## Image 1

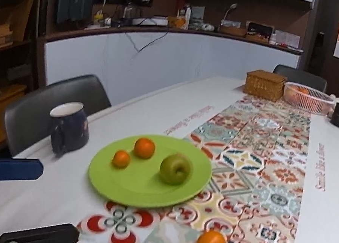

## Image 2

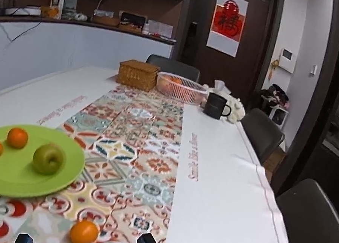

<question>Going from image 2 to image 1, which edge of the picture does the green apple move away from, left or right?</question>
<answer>Left</answer>
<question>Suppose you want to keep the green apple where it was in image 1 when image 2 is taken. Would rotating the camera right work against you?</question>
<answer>Yes</answer>
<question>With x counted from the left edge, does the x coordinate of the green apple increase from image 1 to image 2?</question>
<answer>No</answer>
